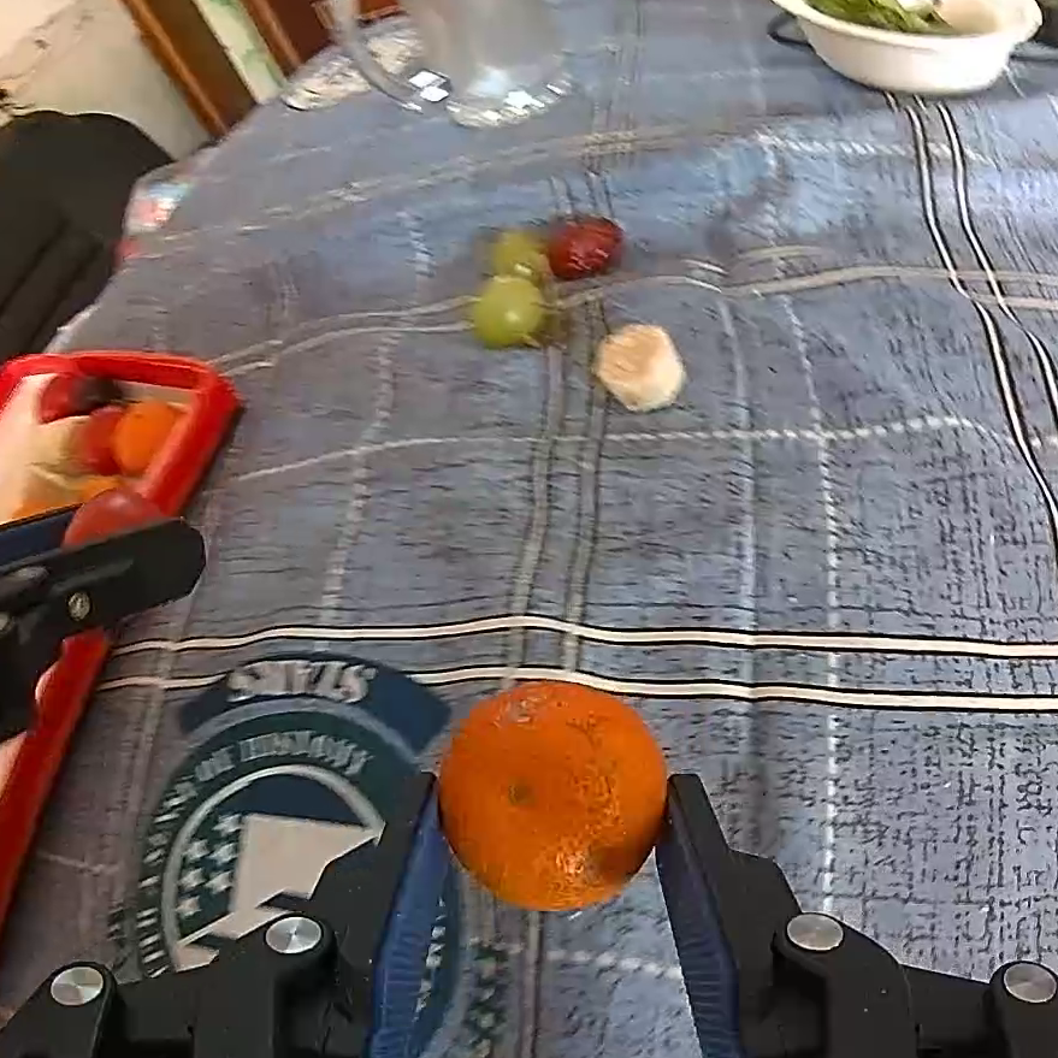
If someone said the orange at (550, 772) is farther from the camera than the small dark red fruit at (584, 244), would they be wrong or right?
wrong
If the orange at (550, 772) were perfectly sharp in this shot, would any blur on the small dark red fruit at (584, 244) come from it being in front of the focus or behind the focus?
behind the focus
